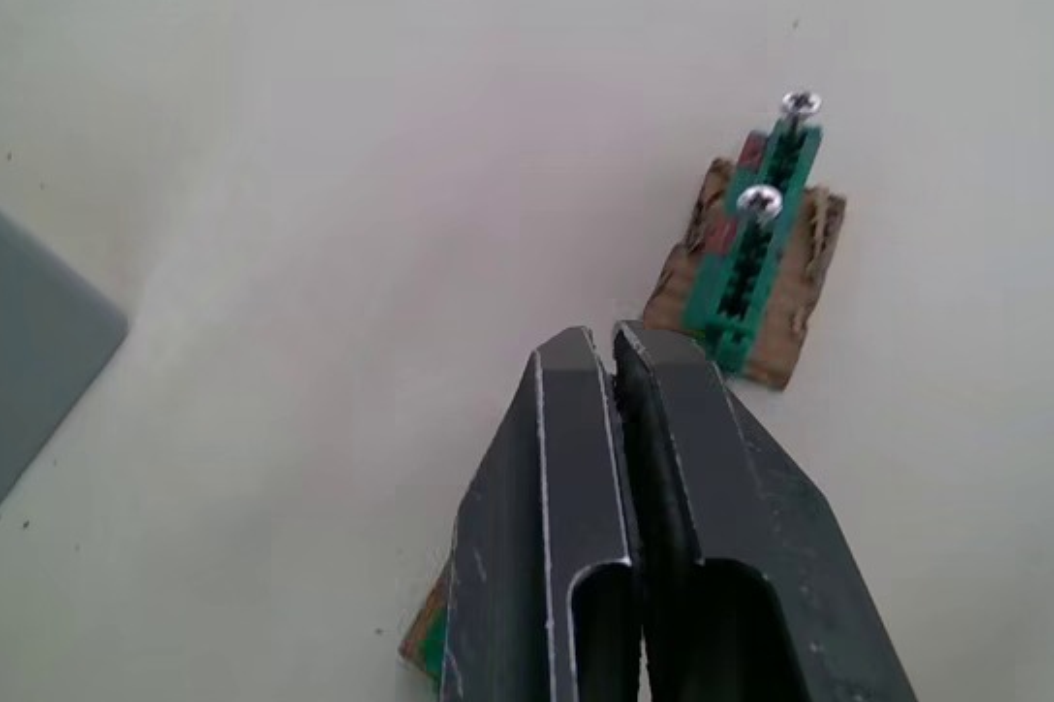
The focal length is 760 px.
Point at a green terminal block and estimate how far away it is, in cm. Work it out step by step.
Pixel: (737, 276)
Endpoints: (718, 228), (782, 250)
Apparent size = √((782 − 718)² + (250 − 228)²) = 68 px
Physical size ≈ 1.1 cm
Distance from the camera = focal length × physical size / apparent size = 760 × 1.1 / 68 = 12.3 cm
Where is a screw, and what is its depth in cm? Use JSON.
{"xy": [758, 204], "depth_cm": 11.9}
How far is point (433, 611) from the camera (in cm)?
11.2
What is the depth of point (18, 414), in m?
0.129
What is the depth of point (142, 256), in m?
0.153
